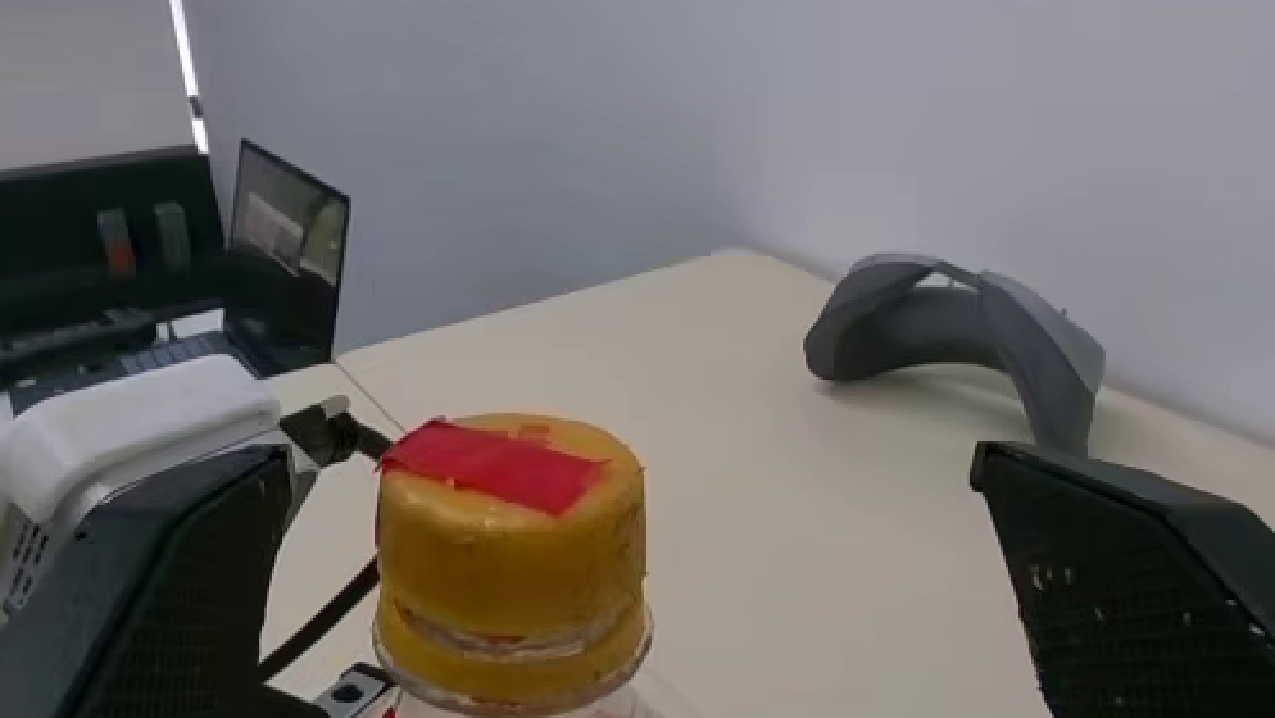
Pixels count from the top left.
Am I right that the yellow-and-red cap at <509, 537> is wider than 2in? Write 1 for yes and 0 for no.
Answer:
0
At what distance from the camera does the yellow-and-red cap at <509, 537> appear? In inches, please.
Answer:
3.5in
